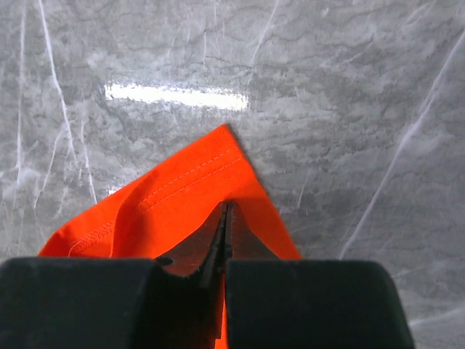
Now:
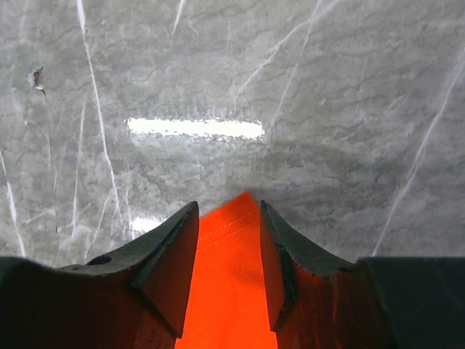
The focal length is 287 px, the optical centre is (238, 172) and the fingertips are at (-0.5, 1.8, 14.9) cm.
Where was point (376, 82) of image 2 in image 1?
out of view
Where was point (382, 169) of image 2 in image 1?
[391, 100]
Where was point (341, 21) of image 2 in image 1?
out of view
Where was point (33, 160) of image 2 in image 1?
out of view
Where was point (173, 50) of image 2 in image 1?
out of view
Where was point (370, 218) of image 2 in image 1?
[372, 160]
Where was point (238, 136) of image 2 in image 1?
[218, 56]
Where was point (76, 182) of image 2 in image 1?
[19, 114]
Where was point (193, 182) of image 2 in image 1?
[162, 114]
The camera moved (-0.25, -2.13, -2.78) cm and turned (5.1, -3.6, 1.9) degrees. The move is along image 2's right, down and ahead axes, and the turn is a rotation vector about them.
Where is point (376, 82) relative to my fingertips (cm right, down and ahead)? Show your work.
Match in image 1: out of view, so can't triangulate
Depth by eye ≈ 14.3 cm
Right of the camera ≈ 7.0 cm
Down from the camera ≈ -4.6 cm
From the fingertips = (right, down, depth) − fingertips = (7.0, -4.6, 14.3) − (-0.5, 1.8, 14.9) = (7.5, -6.4, -0.6) cm
Between the fingers? no
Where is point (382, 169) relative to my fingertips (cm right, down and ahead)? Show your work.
Match in image 1: (391, 100)
Lens distortion: small
With the camera's turn undone = (391, 100) rotated by (-5.1, 3.6, -1.9) degrees = (410, 119)
Parallax in y = 119 − 169 = -50 px
Pixels from centre = 119 − 172 = -53 px
Depth = (focal length × move down − pixels from centre × move ahead) ÷ parallax = (287 × (-2.13) − (-53) × (-2.78)) ÷ (-50) = (-611.31 − 147.34) ÷ (-50) = -758.65 ÷ (-50) = 15.2 cm
Right of the camera = (x − centre x) × depth ÷ focal length = (382 − 238) × 15.2 ÷ 287 = 7.6 cm
Down from the camera = (y − centre y) × depth ÷ focal length = (169 − 172) × 15.2 ÷ 287 = -0.2 cm
From the fingertips = (right, down, depth) − fingertips = (7.6, -0.2, 15.2) − (-0.5, 1.8, 14.9) = (8.1, -2.0, 0.3) cm
Between the fingers? no
